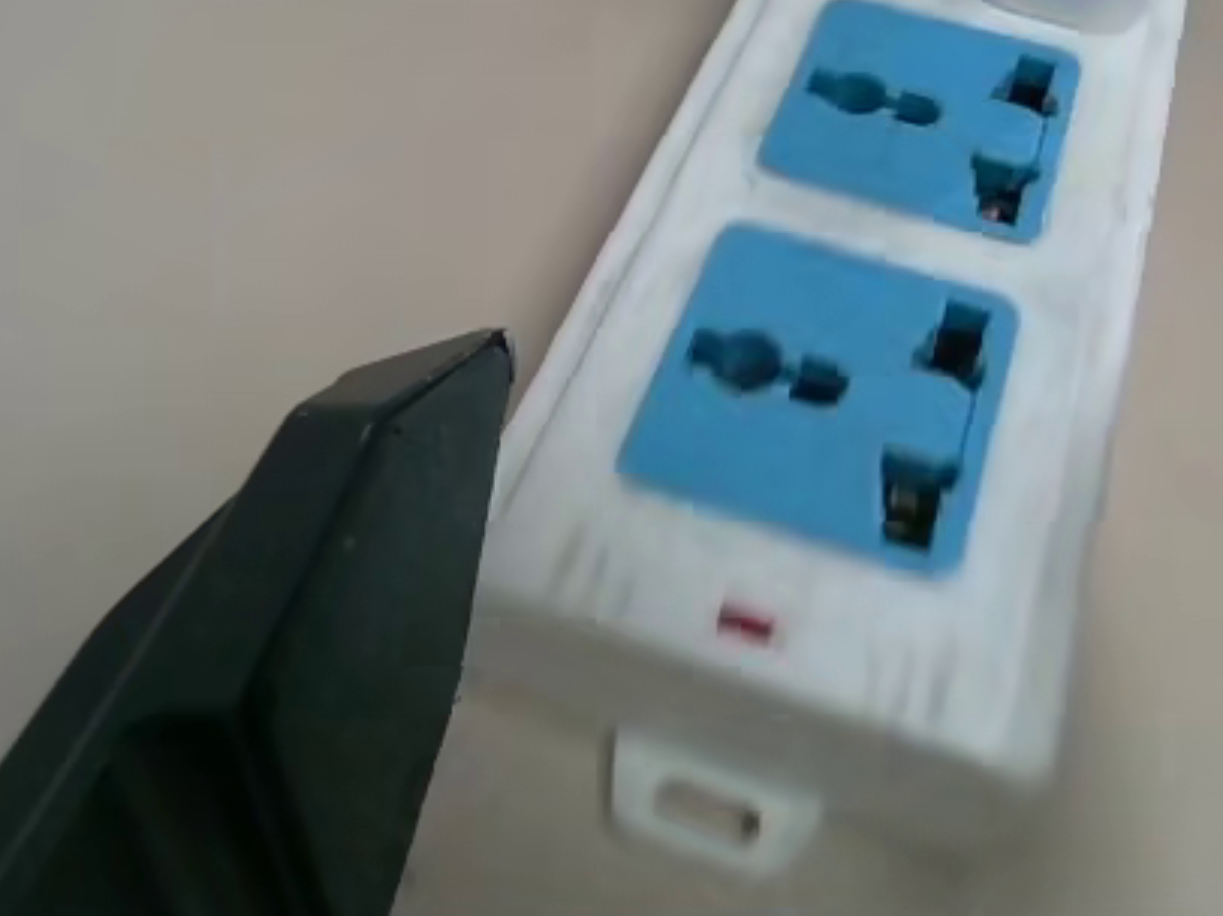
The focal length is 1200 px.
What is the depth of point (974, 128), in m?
0.147
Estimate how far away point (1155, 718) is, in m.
0.130
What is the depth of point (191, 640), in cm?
6.1
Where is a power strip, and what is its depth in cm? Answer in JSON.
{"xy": [805, 453], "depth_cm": 11.7}
